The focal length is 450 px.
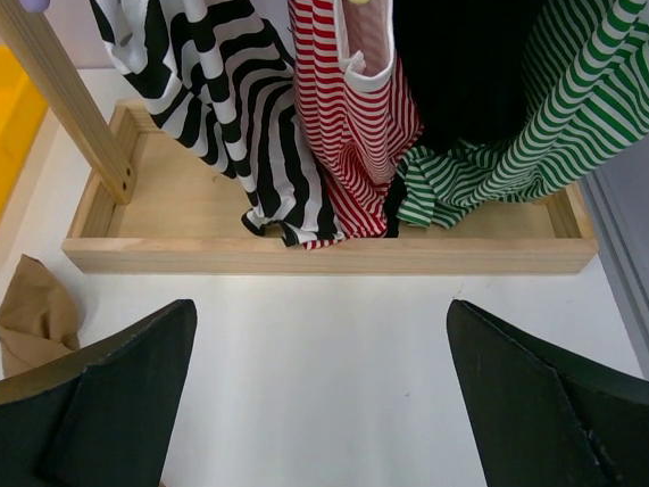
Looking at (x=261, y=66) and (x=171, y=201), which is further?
(x=171, y=201)

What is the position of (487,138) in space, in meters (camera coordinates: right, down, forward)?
(0.149, -0.097, 0.410)

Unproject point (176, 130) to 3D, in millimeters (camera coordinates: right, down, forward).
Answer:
(-109, -83, 329)

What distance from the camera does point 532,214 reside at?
0.54 meters

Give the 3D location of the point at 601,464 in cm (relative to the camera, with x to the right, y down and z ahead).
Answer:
(4.2, 3.4, 6.7)

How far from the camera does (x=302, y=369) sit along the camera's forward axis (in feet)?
1.46

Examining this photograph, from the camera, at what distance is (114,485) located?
0.302ft

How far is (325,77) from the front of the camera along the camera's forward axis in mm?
291

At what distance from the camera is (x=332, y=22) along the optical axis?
244 millimetres

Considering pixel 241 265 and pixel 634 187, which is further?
pixel 634 187

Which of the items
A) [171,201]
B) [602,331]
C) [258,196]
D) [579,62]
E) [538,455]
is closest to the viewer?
[538,455]

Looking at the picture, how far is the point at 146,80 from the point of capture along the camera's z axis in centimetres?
27.3

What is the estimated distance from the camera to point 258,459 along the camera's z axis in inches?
15.77

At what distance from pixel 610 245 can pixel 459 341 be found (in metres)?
0.51

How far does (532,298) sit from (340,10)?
386 millimetres

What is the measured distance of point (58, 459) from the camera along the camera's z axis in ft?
0.24

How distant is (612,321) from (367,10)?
1.400ft

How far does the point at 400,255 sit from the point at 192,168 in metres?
0.30

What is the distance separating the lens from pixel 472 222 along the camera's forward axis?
0.53 metres

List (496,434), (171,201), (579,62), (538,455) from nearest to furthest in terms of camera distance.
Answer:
(538,455)
(496,434)
(579,62)
(171,201)

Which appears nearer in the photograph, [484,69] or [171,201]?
[484,69]

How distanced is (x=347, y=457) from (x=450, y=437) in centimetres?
9.8

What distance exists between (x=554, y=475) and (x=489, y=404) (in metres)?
0.03
